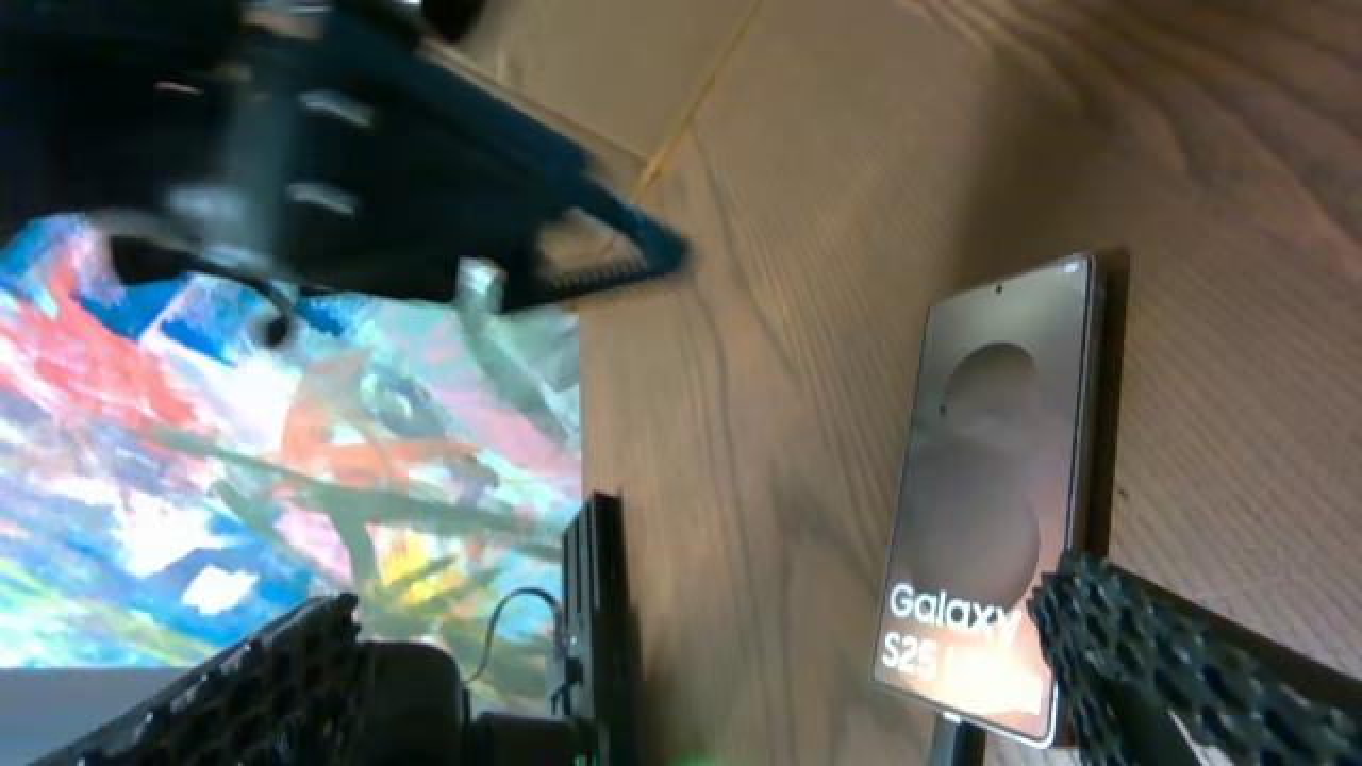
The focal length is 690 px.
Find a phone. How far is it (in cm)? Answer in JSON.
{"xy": [1001, 433], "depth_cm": 25.0}
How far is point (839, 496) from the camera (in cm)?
32.5
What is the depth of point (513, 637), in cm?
134.3
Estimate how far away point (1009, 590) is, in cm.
22.6
